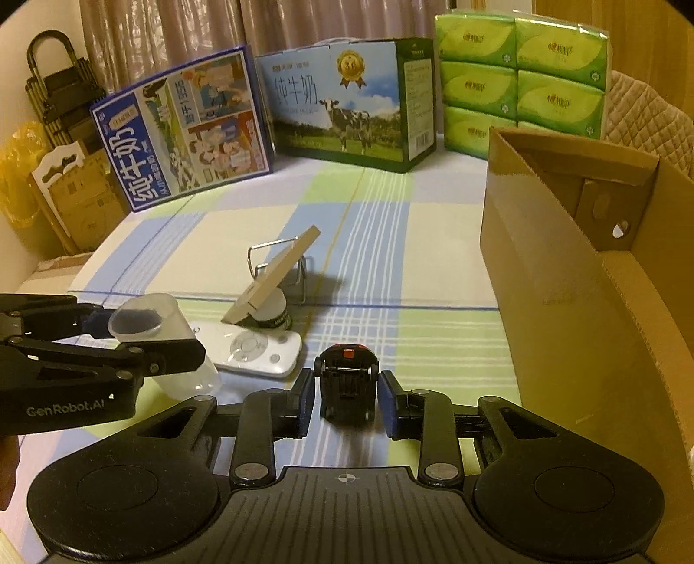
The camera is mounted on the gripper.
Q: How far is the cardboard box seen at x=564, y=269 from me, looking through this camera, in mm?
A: About 127 mm.
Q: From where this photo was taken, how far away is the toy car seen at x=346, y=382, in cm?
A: About 14 cm.
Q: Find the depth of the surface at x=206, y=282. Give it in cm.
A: About 33 cm.
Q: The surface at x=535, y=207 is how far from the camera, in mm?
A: About 154 mm.
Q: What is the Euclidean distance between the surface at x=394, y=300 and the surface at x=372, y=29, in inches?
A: About 50 in.
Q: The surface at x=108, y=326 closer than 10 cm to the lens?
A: No.
